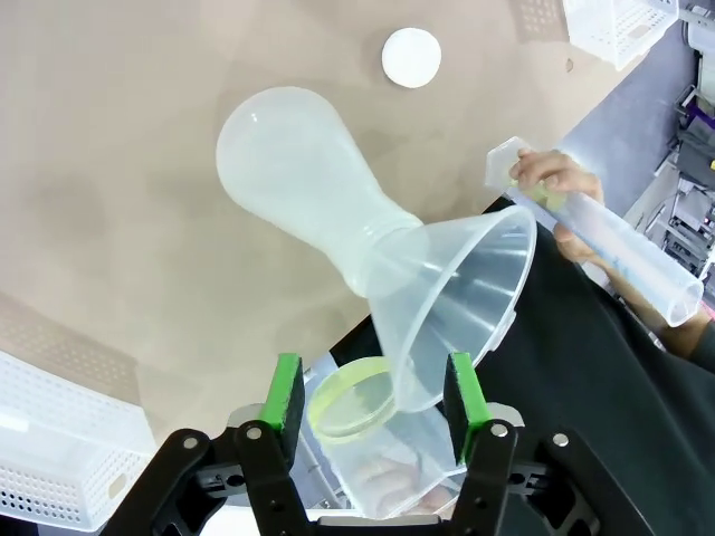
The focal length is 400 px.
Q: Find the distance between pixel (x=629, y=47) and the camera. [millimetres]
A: 336 mm.
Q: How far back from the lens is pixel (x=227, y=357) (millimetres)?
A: 410 mm.
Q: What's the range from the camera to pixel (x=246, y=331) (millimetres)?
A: 402 mm.
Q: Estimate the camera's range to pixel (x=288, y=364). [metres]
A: 0.134 m.
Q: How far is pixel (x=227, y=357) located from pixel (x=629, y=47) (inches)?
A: 22.7 in.
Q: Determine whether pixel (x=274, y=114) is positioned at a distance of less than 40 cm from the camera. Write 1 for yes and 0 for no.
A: 1
